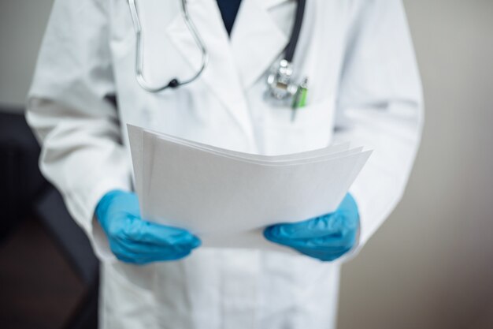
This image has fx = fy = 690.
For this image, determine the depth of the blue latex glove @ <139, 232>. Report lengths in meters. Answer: 0.920
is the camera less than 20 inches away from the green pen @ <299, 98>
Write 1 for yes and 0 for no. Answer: 0
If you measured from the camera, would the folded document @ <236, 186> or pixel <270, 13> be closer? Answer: folded document @ <236, 186>
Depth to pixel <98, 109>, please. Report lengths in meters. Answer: 1.052
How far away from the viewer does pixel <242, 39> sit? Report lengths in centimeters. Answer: 97.1
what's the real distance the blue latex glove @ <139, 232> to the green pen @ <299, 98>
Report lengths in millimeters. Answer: 283
